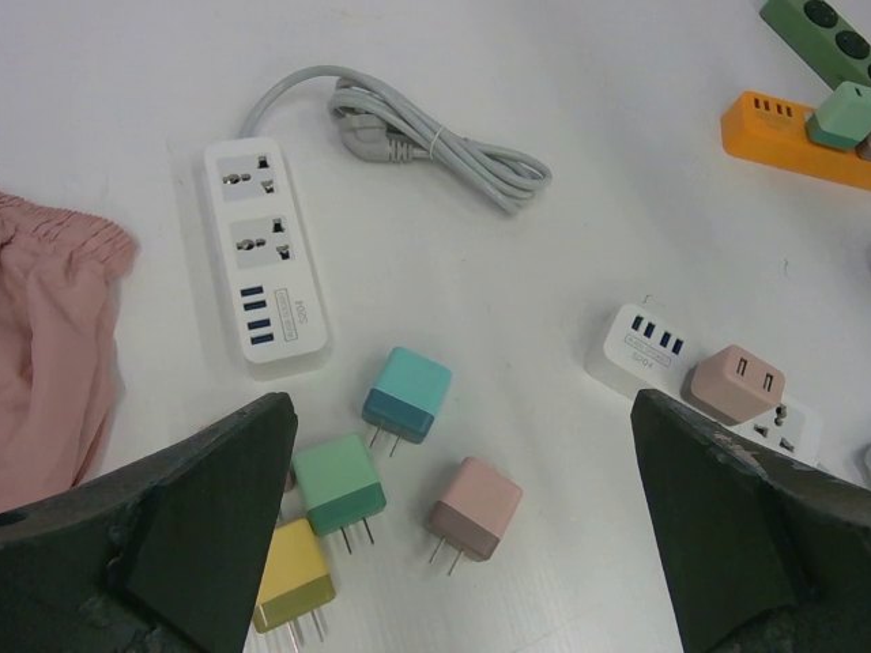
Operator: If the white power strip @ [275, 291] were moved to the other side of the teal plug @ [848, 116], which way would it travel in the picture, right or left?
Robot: Right.
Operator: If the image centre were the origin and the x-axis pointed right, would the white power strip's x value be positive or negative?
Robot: Negative.
